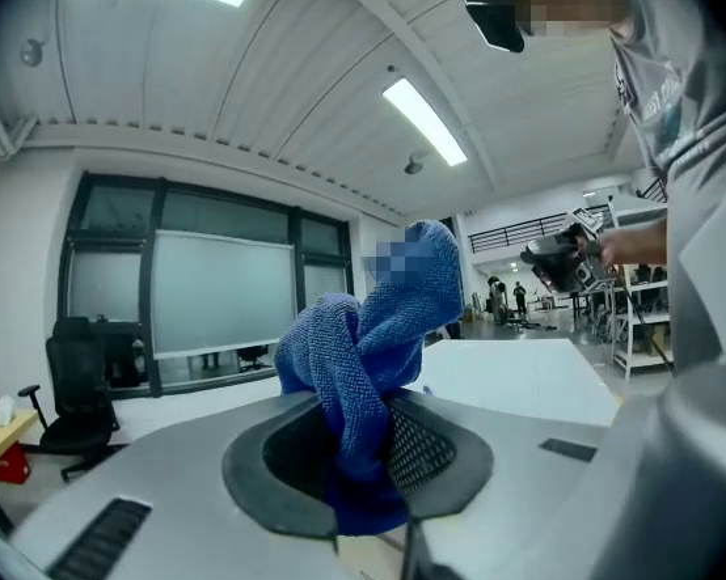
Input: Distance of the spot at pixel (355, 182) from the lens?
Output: 9.1 feet.
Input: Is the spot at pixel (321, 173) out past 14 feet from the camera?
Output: No.
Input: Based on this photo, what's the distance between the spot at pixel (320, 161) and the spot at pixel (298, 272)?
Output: 4.9 feet.
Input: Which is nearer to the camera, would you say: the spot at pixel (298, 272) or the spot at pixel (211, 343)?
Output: The spot at pixel (211, 343).
